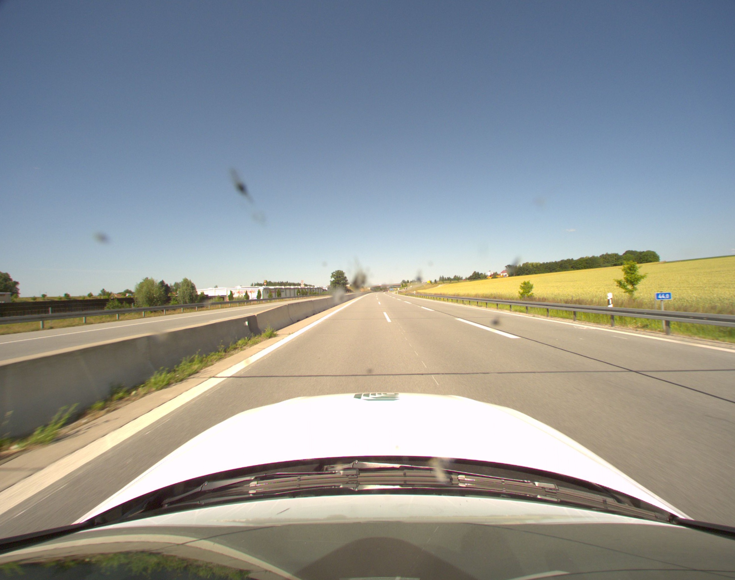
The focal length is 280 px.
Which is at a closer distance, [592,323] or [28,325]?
[592,323]

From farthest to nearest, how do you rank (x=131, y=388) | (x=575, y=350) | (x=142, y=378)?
(x=575, y=350), (x=142, y=378), (x=131, y=388)

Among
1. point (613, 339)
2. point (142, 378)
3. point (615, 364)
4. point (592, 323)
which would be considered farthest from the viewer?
point (592, 323)

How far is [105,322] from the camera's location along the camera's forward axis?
1663cm

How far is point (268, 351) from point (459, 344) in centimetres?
509

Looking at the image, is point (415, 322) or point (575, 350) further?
point (415, 322)

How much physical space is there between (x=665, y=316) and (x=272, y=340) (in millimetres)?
12593

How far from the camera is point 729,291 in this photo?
73.5 ft

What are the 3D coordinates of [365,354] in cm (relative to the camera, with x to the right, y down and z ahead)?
(-17, 157, 654)

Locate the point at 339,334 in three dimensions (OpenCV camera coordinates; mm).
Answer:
(-1156, 1597, 9537)

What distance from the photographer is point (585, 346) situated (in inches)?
280

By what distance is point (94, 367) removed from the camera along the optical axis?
4.01 m

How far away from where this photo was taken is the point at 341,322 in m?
13.2

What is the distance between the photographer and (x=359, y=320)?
1409cm

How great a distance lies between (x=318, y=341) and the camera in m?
8.33

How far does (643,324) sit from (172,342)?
16286mm

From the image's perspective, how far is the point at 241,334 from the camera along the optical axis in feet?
28.1

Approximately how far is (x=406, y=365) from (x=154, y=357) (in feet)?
15.6

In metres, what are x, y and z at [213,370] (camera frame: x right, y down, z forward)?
(-3.14, 1.61, 5.43)

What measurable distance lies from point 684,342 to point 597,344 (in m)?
2.38

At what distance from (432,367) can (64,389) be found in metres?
5.48

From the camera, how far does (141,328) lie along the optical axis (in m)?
13.7

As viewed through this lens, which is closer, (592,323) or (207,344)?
(207,344)
